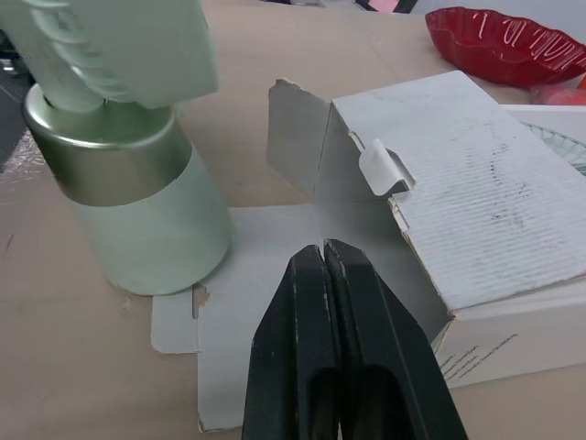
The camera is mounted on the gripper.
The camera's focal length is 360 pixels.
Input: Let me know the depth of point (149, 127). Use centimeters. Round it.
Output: Looking through the camera, point (149, 127) is about 16 centimeters away.
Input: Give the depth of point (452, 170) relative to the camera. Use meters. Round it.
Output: The camera is separated from point (452, 170) by 0.16 meters.
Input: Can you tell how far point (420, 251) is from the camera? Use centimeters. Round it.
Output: Along the camera's viewing axis, point (420, 251) is 13 centimeters out.
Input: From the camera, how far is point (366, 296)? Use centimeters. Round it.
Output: The camera sees point (366, 296) at a depth of 7 centimeters.
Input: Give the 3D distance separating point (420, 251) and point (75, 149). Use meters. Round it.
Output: Point (420, 251) and point (75, 149) are 0.14 meters apart.
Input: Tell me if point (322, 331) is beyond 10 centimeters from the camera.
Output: no
